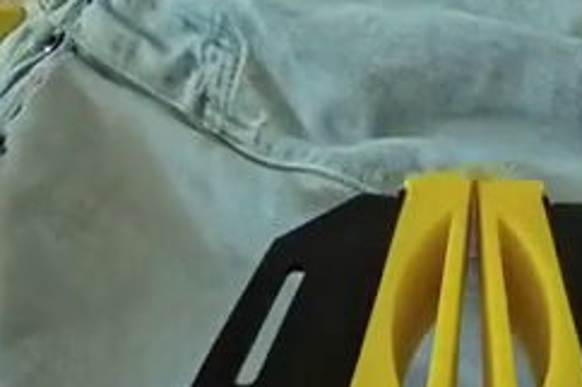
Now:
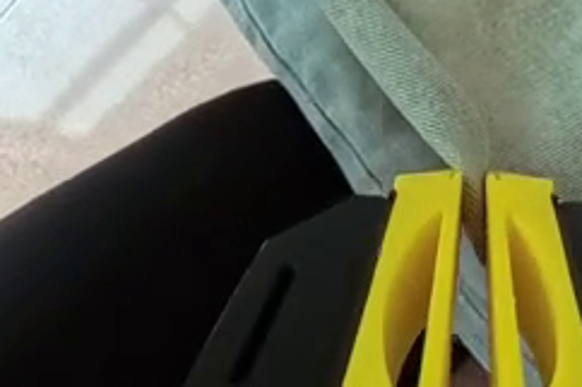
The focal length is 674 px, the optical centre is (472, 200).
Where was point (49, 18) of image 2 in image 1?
hidden
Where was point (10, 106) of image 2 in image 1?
out of view
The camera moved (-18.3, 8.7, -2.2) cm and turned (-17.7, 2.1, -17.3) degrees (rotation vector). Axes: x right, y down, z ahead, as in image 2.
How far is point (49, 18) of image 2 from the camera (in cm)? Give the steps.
Same point in image 1: hidden, so can't triangulate
Estimated depth: about 105.5 cm
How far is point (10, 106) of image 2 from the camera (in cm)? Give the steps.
Same point in image 1: out of view, so can't triangulate
Estimated depth: about 104.4 cm
